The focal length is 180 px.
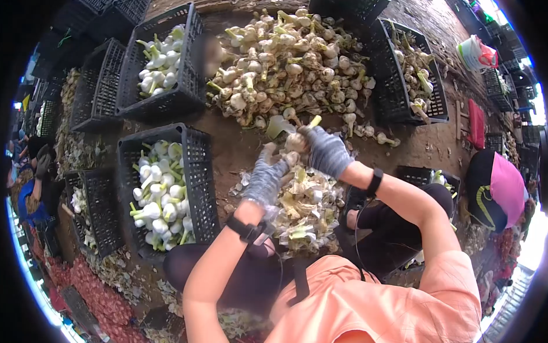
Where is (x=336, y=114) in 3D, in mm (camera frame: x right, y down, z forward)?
(258, -238, 693)

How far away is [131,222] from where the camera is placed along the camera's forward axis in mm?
484

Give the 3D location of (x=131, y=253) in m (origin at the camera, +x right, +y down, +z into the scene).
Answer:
(-0.876, 0.494, 0.748)

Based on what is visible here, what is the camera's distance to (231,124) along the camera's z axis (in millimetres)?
676

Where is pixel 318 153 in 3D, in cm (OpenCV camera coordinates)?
(9.1, -3.6, 35.7)

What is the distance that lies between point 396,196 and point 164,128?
0.609m

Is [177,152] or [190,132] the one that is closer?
[190,132]

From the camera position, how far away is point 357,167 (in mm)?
329

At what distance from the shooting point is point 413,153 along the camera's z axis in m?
0.725

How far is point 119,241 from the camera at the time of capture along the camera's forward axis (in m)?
0.695

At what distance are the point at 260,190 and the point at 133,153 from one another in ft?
1.906

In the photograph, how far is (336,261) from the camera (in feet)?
1.305

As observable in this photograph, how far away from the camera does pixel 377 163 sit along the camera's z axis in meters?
0.695

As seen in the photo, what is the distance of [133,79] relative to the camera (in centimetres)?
49.3

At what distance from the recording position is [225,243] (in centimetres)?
27.8

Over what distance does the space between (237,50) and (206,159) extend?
1.606ft

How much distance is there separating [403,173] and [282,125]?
58.2 centimetres

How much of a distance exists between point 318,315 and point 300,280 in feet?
0.680

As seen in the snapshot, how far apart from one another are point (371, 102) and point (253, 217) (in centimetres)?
70.9
